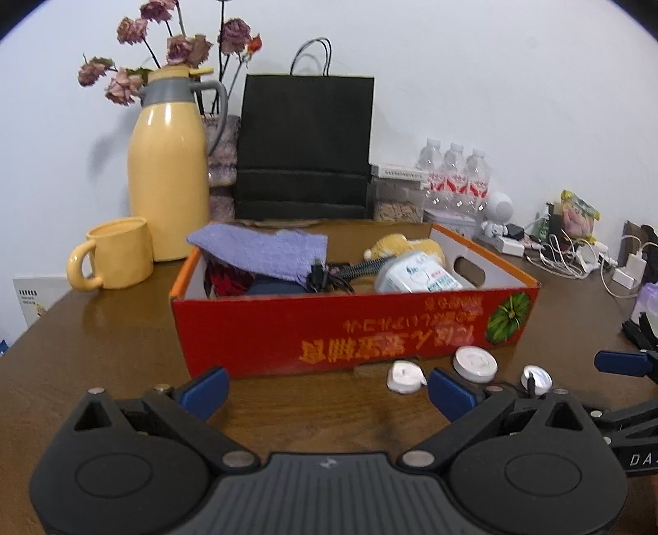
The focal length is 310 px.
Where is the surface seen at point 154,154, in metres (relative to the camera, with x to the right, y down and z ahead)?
(-0.255, -0.209, 0.362)

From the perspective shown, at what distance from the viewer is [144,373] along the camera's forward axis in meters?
0.215

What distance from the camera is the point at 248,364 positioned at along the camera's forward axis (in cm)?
21.6

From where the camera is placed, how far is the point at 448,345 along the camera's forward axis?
9.99 inches

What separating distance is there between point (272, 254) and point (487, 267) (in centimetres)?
25.0

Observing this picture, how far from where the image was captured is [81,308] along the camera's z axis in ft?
0.951

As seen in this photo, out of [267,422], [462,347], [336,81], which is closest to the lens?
[267,422]

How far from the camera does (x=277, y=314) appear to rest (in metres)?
0.199

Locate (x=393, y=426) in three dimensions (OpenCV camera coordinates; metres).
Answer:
(0.044, 0.088, 0.191)

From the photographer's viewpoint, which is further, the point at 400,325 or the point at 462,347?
the point at 462,347

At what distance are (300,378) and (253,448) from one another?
72 millimetres

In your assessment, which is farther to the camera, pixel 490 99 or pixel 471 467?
pixel 490 99

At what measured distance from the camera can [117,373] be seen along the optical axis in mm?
209

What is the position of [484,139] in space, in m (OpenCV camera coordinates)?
(0.398, -0.401, 0.633)

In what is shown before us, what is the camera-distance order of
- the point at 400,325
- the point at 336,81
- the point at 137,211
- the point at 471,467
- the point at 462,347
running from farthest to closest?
the point at 336,81, the point at 137,211, the point at 462,347, the point at 400,325, the point at 471,467

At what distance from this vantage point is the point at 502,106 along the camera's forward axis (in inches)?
23.17

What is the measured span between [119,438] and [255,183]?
548 millimetres

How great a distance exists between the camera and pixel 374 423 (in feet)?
0.634

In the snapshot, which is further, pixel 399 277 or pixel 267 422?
pixel 399 277

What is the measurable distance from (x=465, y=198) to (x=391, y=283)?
509 mm

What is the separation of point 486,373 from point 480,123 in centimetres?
68.1

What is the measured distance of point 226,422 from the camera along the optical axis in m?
0.184

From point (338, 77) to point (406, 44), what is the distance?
0.265 m
